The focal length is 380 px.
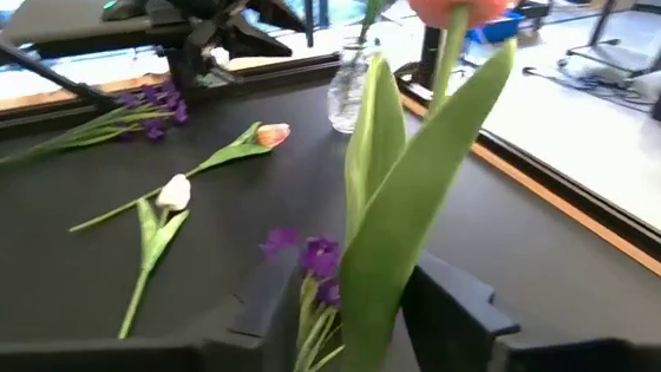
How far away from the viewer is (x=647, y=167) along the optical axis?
86.72 inches

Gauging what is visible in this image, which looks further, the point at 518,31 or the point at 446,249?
the point at 518,31

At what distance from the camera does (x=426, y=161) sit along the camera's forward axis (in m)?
0.087

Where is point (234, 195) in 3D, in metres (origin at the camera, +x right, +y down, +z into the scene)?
(-0.123, 0.012, 0.489)

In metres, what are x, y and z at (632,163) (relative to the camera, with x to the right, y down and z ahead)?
(1.738, -0.129, 2.238)

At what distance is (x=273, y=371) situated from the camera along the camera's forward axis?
0.063 metres

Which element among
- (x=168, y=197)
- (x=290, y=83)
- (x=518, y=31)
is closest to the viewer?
(x=168, y=197)

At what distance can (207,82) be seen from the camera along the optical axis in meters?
0.726

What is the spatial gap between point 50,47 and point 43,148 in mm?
475

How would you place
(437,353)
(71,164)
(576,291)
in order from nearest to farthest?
(437,353)
(576,291)
(71,164)

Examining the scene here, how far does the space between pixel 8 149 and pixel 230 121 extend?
1.120 ft

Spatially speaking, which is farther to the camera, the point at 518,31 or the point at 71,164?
the point at 518,31

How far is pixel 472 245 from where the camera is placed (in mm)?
425

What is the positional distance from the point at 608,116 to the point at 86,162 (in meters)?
3.176

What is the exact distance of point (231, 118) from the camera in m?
0.656

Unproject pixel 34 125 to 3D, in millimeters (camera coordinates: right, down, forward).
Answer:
(-485, -99, 615)

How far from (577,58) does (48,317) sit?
416.2 cm

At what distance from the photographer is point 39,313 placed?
13.66 inches

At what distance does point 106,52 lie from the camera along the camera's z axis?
3.072ft

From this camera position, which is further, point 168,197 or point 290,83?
point 290,83

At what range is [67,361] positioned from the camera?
34 millimetres

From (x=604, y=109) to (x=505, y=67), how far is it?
336.1cm

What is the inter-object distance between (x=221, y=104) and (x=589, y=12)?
5.315 m
